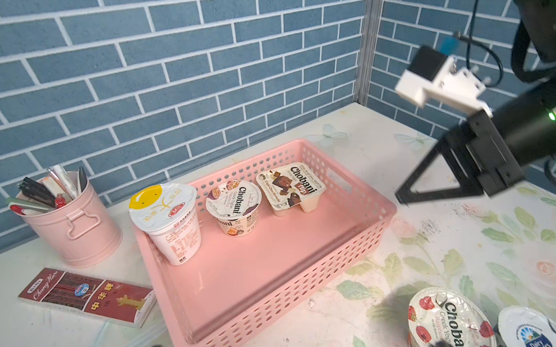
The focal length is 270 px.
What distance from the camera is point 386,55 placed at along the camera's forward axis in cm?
76.9

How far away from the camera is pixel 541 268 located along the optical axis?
0.389m

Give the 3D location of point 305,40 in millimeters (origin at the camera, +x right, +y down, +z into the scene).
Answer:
(72, -305, 687)

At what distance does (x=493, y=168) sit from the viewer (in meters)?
0.212

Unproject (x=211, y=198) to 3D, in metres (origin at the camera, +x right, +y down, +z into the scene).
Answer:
(-0.113, 0.042, 0.468)

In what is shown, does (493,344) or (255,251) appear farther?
(255,251)

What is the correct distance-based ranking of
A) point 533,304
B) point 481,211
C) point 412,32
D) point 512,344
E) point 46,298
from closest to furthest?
point 512,344 < point 533,304 < point 46,298 < point 481,211 < point 412,32

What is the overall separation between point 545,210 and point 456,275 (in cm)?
27.0

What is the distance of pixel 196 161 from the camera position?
66.4 cm

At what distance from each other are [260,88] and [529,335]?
0.633 m

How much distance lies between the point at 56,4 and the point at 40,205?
27.1cm

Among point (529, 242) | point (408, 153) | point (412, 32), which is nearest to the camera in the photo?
point (529, 242)

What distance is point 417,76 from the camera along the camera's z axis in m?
0.253

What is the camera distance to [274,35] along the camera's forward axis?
2.079 ft

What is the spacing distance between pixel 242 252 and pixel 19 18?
43.7cm

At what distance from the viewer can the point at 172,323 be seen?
288mm

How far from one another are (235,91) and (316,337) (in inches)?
19.89

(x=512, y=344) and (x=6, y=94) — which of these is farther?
(x=6, y=94)

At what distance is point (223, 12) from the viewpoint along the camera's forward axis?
551 millimetres

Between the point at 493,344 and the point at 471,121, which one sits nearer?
the point at 471,121

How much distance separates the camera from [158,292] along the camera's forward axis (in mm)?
319

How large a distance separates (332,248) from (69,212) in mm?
393

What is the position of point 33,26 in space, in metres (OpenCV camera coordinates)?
(-0.342, -0.193, 0.423)
